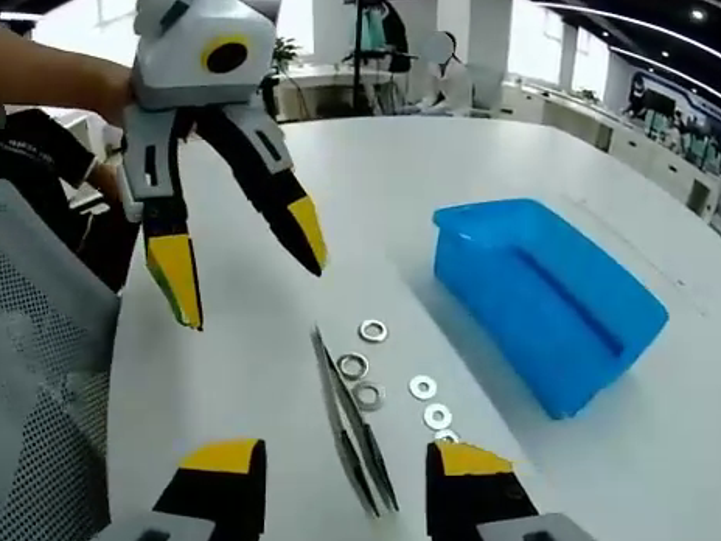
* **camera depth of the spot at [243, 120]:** 18.4 cm
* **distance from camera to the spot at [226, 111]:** 17.6 cm
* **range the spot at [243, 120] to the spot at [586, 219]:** 43.1 cm
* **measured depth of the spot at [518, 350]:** 18.4 cm
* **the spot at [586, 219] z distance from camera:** 37.4 cm
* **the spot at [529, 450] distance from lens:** 14.5 cm
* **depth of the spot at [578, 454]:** 13.8 cm
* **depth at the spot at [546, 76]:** 387.2 cm
